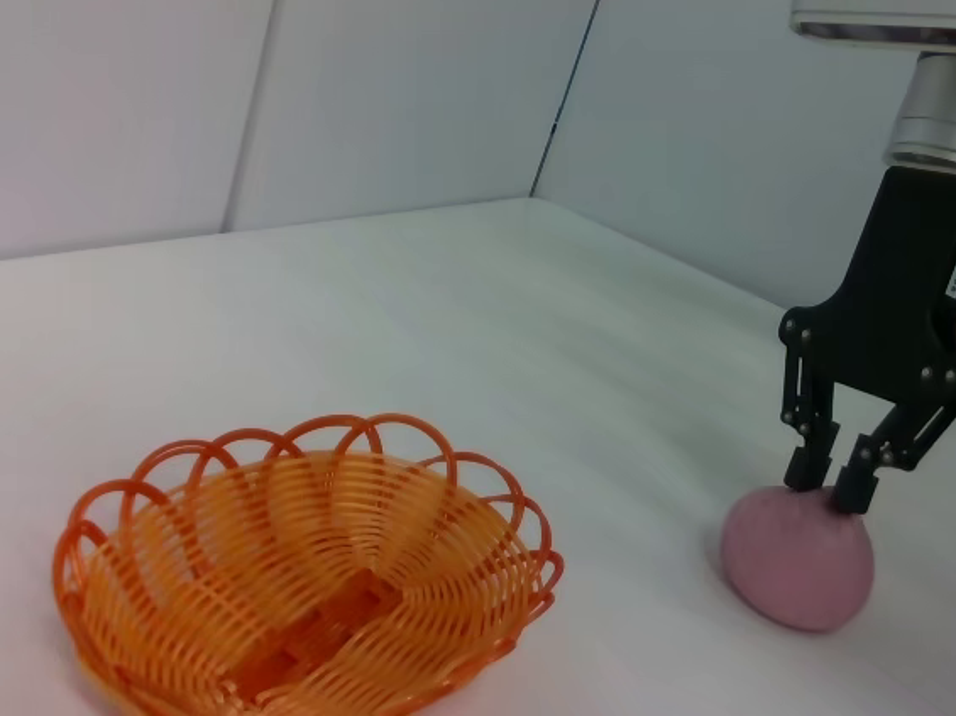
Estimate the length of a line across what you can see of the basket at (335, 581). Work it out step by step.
True size ≈ 16.7 cm
Edges: (53, 574), (560, 559)
Size in pixels = √((560 − 53)² + (574 − 559)²) = 507 px
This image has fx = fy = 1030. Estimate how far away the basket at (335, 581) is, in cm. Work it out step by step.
Depth = focal length × true size / size in pixels = 1030 × 16.7 / 507 = 33.9 cm
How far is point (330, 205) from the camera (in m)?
0.68
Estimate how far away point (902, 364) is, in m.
0.38
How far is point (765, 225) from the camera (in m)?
0.87
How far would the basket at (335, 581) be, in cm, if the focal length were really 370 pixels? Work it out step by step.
Depth = focal length × true size / size in pixels = 370 × 16.7 / 507 = 12.2 cm
